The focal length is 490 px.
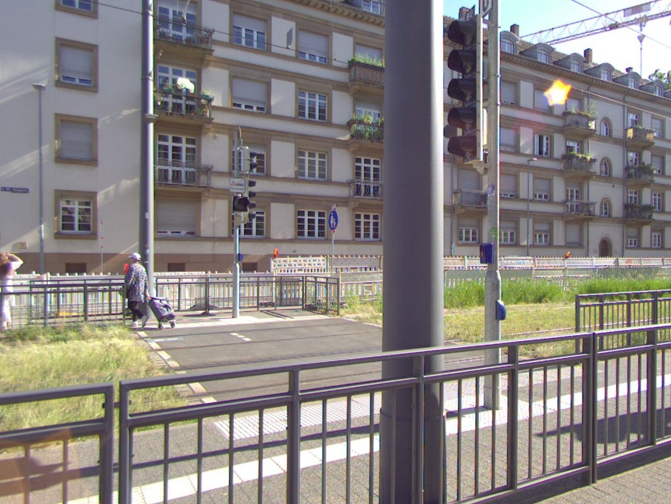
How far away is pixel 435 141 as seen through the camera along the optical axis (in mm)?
2715

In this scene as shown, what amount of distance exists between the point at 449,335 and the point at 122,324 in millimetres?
6581

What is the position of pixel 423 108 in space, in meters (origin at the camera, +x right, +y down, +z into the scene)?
(0.47, -0.74, 2.63)

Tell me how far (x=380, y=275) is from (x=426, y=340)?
21.1ft

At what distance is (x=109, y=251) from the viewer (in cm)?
2259

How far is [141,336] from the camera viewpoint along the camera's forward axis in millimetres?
9190

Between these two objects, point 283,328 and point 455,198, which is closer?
point 283,328

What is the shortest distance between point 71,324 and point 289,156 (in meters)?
18.1

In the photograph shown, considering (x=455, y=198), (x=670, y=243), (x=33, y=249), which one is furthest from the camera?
(x=670, y=243)

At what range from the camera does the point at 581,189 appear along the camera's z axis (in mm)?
38350

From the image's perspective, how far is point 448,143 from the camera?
15.8 ft

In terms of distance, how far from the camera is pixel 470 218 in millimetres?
33019

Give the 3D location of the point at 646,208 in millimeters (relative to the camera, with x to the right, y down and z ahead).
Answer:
(26858, -3584, 41563)

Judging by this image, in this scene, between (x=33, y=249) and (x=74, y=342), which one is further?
(x=33, y=249)

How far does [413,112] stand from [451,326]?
7873 millimetres

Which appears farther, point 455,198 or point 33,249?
point 455,198

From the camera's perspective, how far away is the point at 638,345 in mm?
7796

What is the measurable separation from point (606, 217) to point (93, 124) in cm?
3759

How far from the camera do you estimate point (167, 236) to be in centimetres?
2377

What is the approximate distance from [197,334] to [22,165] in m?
16.5

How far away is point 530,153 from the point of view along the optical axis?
35541 mm

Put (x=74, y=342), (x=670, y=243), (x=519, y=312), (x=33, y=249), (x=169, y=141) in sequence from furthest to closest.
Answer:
(x=670, y=243), (x=169, y=141), (x=33, y=249), (x=519, y=312), (x=74, y=342)

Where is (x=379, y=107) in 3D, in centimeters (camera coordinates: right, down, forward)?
(24, -76, 269)
